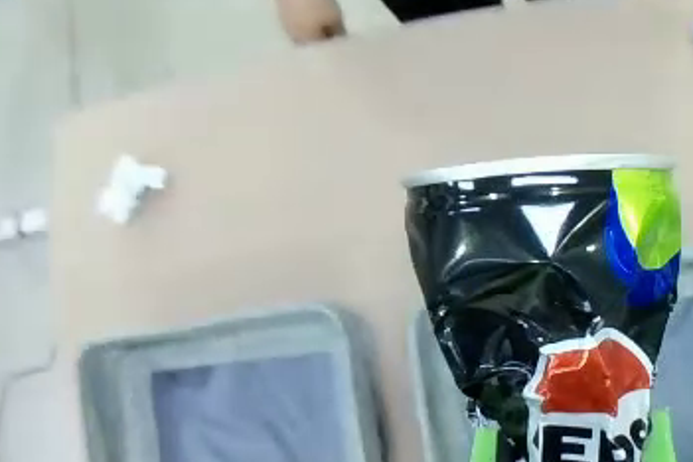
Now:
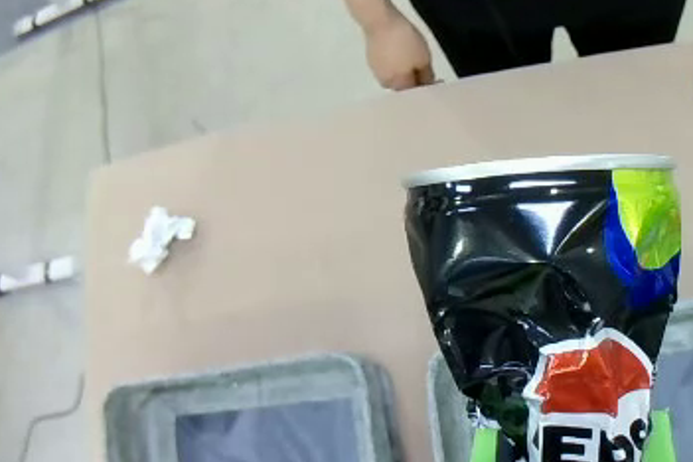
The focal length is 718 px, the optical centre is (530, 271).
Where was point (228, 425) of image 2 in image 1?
[204, 380]
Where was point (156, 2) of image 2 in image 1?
out of view
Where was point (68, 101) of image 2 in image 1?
[37, 51]
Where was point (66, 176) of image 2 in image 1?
[36, 127]
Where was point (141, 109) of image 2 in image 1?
[111, 56]
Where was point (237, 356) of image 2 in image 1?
[212, 309]
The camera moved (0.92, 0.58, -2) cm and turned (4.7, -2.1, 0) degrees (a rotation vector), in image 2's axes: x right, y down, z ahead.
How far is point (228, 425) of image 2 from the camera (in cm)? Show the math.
Same point in image 1: (204, 380)
Lens distortion: too large to triangulate
Estimated depth ≈ 67.3 cm
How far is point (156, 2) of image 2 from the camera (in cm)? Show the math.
Same point in image 1: out of view, so can't triangulate
Estimated depth ≈ 191.3 cm
